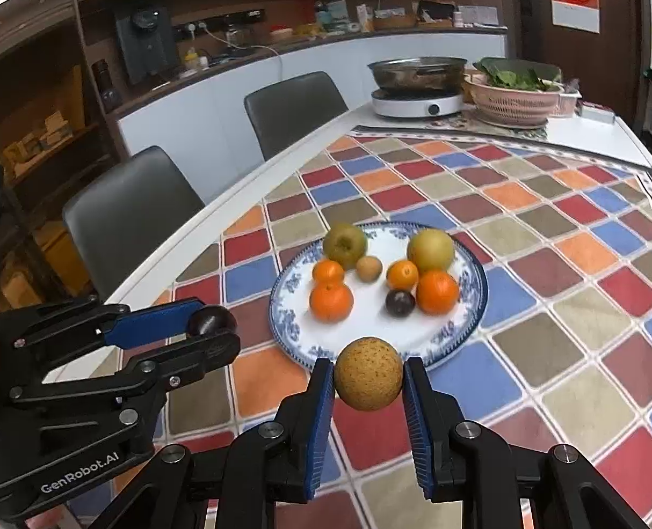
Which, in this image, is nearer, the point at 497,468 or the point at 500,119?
the point at 497,468

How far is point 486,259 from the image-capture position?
0.336 metres

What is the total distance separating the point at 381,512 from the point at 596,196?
0.526 meters

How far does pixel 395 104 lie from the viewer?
2.423 ft

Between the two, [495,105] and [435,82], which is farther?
[435,82]

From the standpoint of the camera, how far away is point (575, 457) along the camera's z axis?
0.052 meters

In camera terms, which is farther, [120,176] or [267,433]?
[120,176]

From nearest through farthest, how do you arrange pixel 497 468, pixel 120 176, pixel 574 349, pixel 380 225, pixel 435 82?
pixel 497 468, pixel 574 349, pixel 380 225, pixel 435 82, pixel 120 176

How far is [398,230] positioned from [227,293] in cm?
22.0

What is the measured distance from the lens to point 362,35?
1679 millimetres

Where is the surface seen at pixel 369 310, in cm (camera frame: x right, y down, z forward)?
(4.2, 4.5, 31.6)

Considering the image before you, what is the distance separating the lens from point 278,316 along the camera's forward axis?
0.324 metres

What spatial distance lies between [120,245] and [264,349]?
0.701 meters

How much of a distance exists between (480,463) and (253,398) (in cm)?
24.5

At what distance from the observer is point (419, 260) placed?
12.35 inches

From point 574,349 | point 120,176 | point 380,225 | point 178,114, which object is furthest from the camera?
point 178,114

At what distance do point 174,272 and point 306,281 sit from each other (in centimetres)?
22.4

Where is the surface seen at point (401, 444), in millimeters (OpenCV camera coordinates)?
(52, 131, 211)

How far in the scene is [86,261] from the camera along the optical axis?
0.715m

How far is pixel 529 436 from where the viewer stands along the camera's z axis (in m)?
0.185

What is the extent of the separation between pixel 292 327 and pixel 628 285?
371 mm

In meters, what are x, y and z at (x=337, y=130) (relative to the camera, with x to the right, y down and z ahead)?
(0.021, -0.343, 0.800)

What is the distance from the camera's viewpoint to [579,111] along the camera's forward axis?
2.317ft
